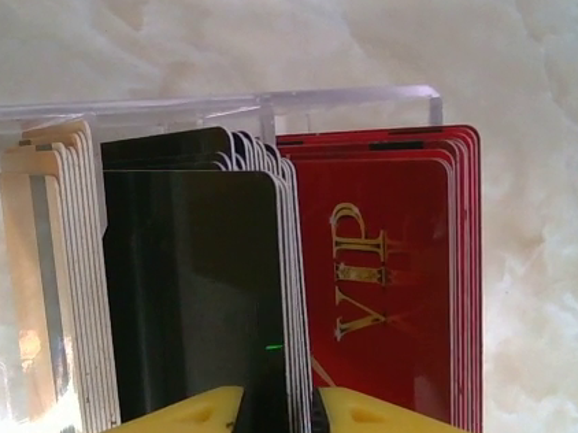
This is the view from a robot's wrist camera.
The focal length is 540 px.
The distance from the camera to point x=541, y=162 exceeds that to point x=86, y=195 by 0.102 m.
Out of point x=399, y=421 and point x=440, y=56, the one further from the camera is point x=440, y=56.
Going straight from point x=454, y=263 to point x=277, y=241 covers 0.038 m.
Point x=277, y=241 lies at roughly 0.085 m from the camera.
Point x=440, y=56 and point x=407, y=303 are 0.100 m apart.
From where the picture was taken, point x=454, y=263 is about 0.103 m away.
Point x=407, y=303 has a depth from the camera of 0.108 m.
